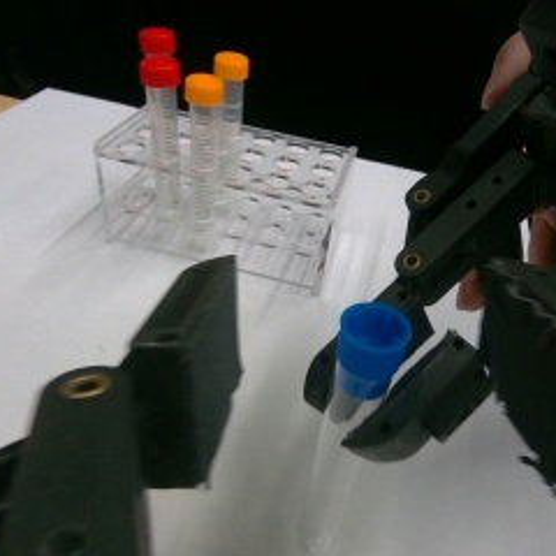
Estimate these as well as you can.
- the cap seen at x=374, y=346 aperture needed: 1.5 cm
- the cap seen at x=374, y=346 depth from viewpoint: 11.3 cm
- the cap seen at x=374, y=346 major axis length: 2.3 cm
